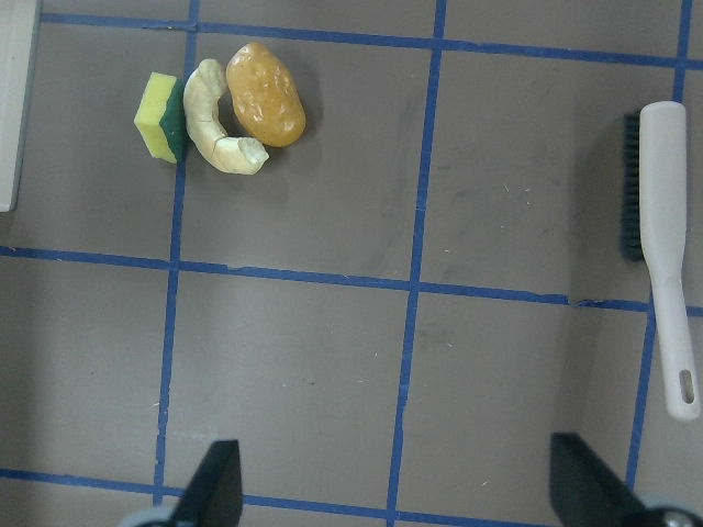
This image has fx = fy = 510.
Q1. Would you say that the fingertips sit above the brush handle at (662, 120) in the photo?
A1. No.

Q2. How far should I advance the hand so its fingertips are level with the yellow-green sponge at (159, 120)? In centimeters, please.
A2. Close to 31.1 cm.

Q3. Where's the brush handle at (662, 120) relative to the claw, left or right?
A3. Hmm, right.

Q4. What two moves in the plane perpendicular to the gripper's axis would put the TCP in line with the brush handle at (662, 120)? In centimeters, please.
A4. You'd move 25.5 cm right and 15.5 cm up.

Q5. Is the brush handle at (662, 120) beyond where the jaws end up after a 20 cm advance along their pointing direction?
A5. yes

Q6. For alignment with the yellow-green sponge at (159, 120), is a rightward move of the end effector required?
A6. no

